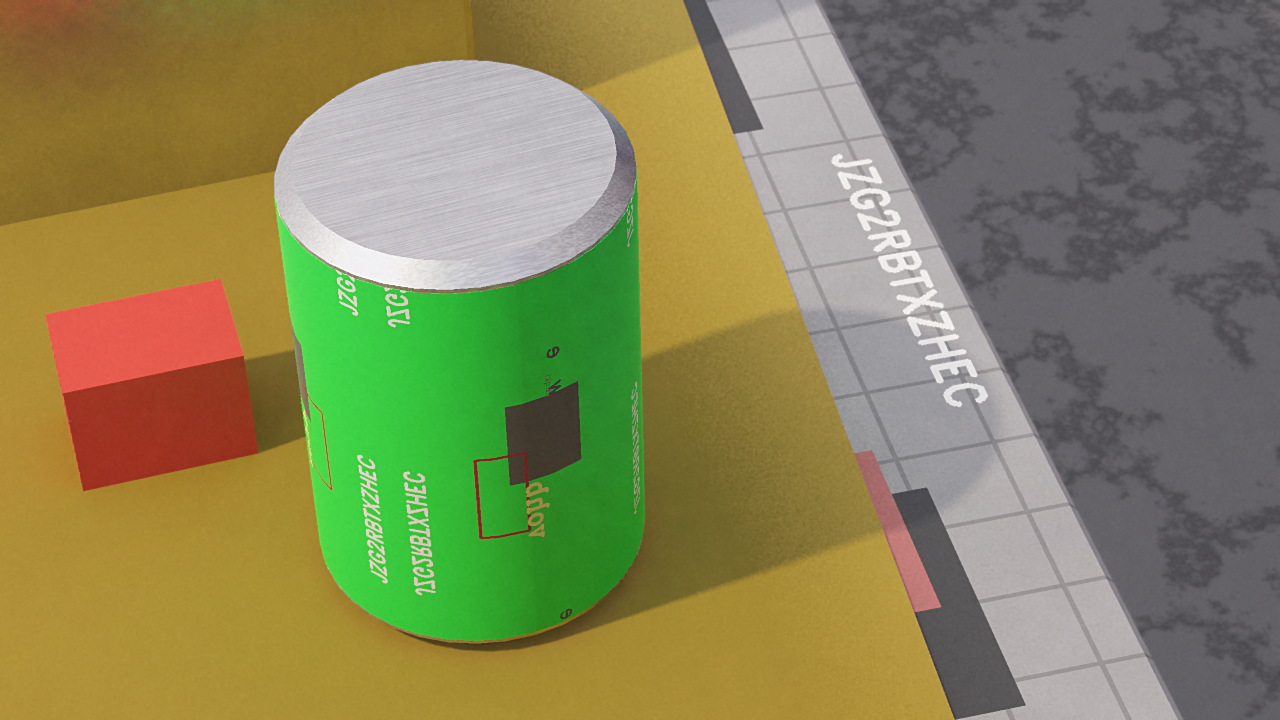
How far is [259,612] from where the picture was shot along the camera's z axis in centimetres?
63.6

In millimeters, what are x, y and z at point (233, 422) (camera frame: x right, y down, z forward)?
(-95, 15, 666)

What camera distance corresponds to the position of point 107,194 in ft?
2.44

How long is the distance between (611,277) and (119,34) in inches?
7.71

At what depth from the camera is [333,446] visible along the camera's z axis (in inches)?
23.62

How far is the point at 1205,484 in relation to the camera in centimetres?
153.8

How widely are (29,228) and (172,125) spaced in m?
0.05

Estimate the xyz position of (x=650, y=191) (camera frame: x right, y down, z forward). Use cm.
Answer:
(0.3, -4.4, 74.5)

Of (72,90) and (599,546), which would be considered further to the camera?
(72,90)

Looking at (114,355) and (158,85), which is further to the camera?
(158,85)

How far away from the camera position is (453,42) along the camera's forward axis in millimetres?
745

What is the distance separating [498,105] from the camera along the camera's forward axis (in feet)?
1.94

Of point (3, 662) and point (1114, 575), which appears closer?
point (3, 662)

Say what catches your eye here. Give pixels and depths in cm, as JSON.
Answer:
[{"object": "can", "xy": [468, 346], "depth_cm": 56.5}]

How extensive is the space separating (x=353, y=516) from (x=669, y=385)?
10.8 centimetres

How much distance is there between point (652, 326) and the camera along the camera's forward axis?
0.71 metres

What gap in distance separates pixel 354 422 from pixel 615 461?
59mm

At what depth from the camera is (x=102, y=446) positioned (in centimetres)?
65.9
